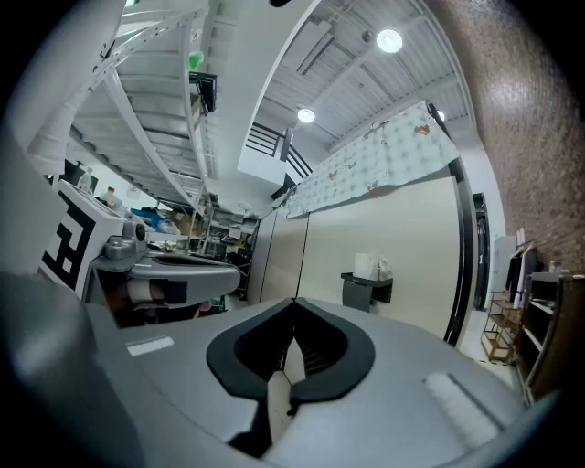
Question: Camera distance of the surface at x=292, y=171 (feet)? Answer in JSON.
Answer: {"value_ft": 11.9}

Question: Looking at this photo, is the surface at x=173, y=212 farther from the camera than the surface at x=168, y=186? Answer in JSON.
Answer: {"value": true}

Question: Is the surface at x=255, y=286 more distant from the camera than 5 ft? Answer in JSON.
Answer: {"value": true}

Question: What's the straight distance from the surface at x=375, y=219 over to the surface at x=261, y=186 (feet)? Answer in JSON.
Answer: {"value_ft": 11.0}

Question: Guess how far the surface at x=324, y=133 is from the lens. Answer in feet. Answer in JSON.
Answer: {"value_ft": 14.9}

